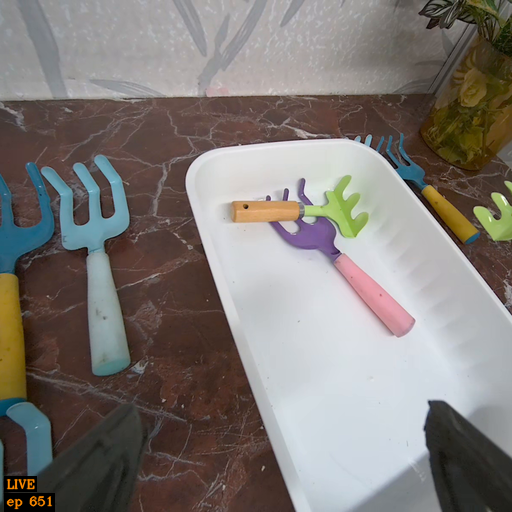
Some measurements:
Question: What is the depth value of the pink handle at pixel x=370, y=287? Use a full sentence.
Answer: The distance from the camera to the pink handle at pixel x=370, y=287 is 30.8 cm.

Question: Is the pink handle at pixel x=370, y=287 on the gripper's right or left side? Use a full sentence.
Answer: Aligning the TCP with the pink handle at pixel x=370, y=287 requires a shift to the right.

